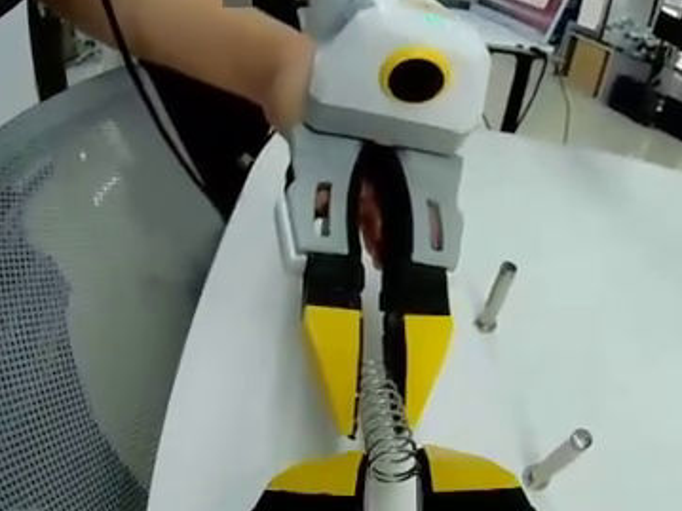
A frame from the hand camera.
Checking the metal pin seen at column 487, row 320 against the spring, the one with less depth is the spring.
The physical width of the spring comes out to 0.017 m.
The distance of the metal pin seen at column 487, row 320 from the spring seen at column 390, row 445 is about 0.179 m.
